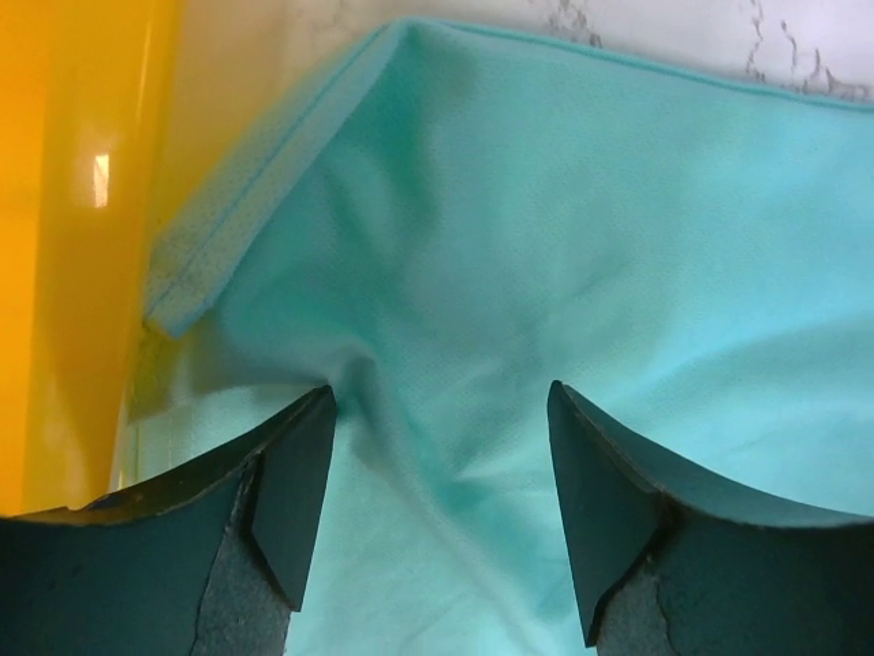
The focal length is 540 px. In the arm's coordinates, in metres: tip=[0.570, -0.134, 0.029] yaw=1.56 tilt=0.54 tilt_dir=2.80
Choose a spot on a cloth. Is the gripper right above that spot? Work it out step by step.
Cloth: at (481, 215)
Where the gripper would land: (434, 386)
Gap right in the picture ≈ 0.013 m
Gap up in the picture ≈ 0.049 m
Picture right, in the arm's axes = (cos(yaw), sin(yaw)) = (cos(1.56), sin(1.56)) = (0.011, 1.000)
Picture up, in the arm's axes = (-sin(yaw), cos(yaw)) = (-1.000, 0.011)
Move = gap right · picture right + gap up · picture up = 0.013 · (0.011, 1.000) + 0.049 · (-1.000, 0.011) = (-0.049, 0.014) m
Target = tip + move = (0.570, -0.134) + (-0.049, 0.014) = (0.521, -0.120) m
Length of the move = √((-0.049)² + 0.014²) = 0.051 m
Lined up (within 0.02 m)? 0.051 ≥ 0.02, so no
